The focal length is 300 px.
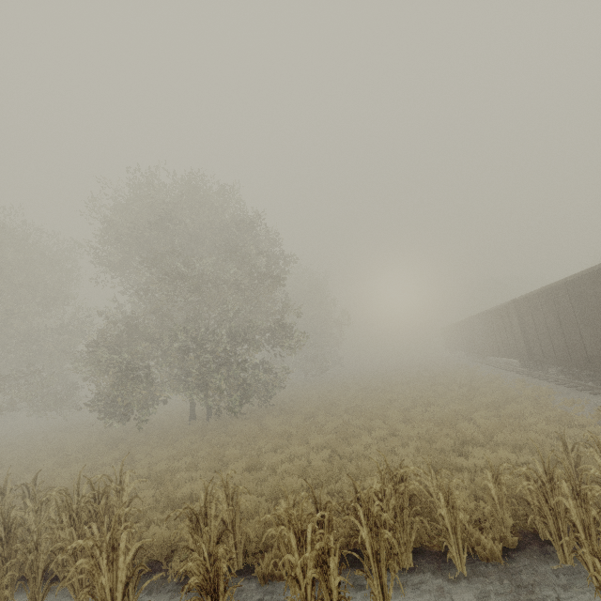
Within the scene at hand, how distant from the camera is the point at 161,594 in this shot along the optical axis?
5523 mm

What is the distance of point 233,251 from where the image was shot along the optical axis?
1761cm

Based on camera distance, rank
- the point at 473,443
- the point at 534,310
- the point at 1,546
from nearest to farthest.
the point at 1,546, the point at 473,443, the point at 534,310

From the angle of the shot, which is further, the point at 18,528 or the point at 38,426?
the point at 38,426

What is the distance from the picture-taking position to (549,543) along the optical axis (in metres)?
5.39

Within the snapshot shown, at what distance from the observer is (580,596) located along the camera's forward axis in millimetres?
4367

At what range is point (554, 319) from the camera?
13555 mm

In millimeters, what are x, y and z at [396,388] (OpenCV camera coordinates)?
(7132, 6506, 22266)

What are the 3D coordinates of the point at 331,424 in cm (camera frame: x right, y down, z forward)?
(150, 592, 1430)

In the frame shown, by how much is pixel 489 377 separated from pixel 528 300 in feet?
28.1

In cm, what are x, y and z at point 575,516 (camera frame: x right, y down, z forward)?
(418, 328, 458)

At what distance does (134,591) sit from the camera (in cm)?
539

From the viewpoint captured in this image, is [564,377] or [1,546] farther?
[564,377]

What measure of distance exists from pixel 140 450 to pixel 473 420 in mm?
15331

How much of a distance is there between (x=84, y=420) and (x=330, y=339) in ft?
96.2

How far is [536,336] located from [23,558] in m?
20.4

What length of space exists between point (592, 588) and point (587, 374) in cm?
1161

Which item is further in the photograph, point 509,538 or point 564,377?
point 564,377

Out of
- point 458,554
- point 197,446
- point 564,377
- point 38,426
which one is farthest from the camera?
point 38,426

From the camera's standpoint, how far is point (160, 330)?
18375 mm

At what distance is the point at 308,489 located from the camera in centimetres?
869

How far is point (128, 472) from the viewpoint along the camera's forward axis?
7.06 meters

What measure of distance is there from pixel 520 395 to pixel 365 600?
48.5ft
